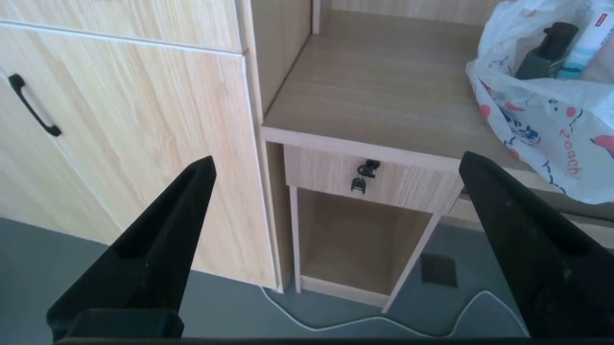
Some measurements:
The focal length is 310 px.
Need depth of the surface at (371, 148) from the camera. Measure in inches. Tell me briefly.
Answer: Somewhere near 18.3 inches.
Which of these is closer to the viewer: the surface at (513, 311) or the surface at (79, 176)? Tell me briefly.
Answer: It's the surface at (79, 176).
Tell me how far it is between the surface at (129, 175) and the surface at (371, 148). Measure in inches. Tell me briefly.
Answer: Looks like 20.1 inches.
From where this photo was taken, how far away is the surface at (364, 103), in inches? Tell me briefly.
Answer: About 20.6 inches.
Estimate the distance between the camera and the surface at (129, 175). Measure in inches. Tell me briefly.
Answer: Roughly 26.1 inches.
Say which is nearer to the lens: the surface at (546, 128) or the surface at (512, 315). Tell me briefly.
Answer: The surface at (546, 128) is the nearer one.
